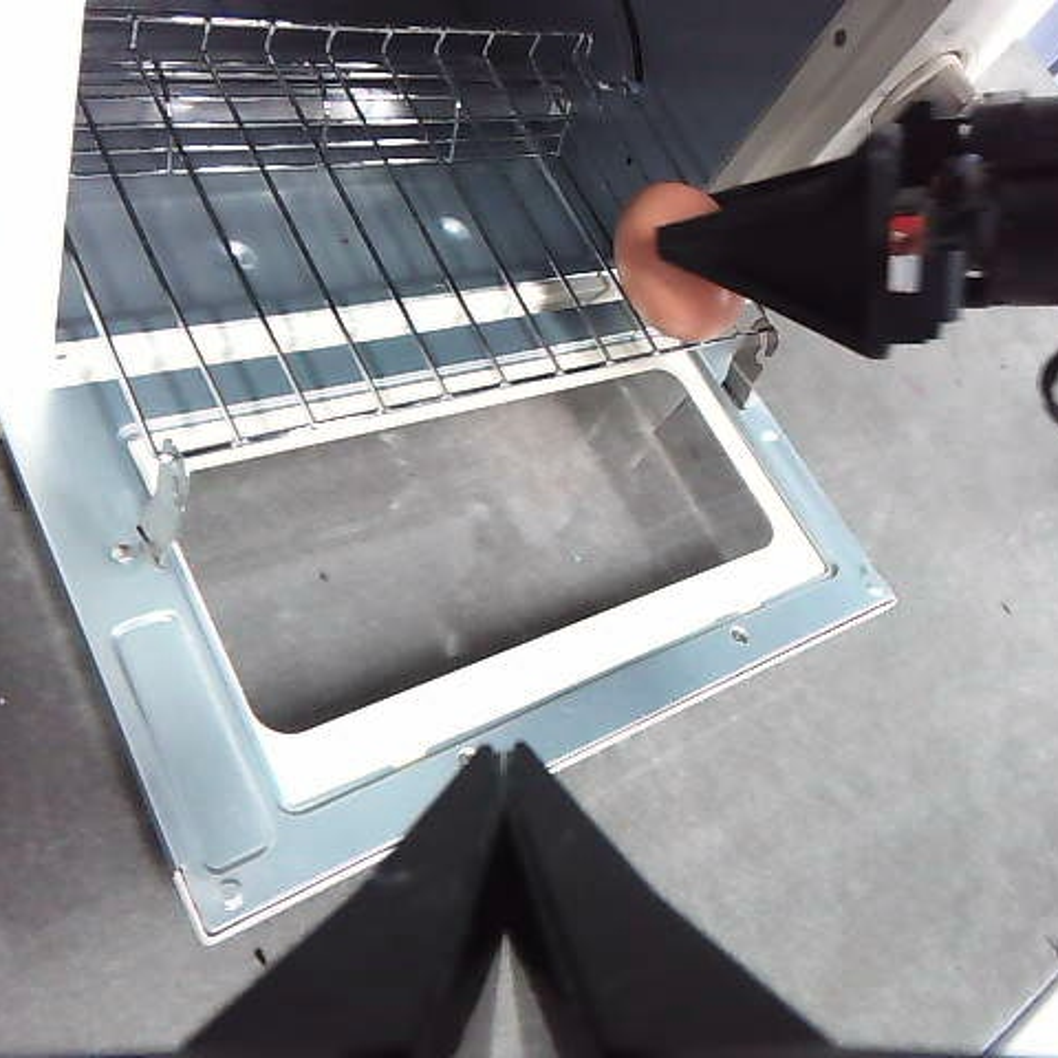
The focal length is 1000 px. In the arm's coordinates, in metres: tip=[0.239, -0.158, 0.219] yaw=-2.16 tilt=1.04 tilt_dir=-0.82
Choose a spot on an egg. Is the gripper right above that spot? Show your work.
Egg: pixel (657, 221)
Spot straight below the gripper: (239, 1053)
Gap right in the picture ≈ 0.085 m
Gap up in the picture ≈ 0.246 m
Picture right, in the arm's axes = (cos(yaw), sin(yaw)) = (cos(-2.16), sin(-2.16)) = (-0.556, -0.831)
Picture up, in the arm's axes = (-sin(yaw), cos(yaw)) = (0.831, -0.556)
Move = gap right · picture right + gap up · picture up = 0.085 · (-0.556, -0.831) + 0.246 · (0.831, -0.556) = (0.157, -0.207) m
New position = tip + move = (0.239, -0.158) + (0.157, -0.207) = (0.396, -0.365) m
Length of the move = √(0.157² + (-0.207)²) = 0.260 m
Lined up (within 0.02 m)? 0.260 ≥ 0.02, so no
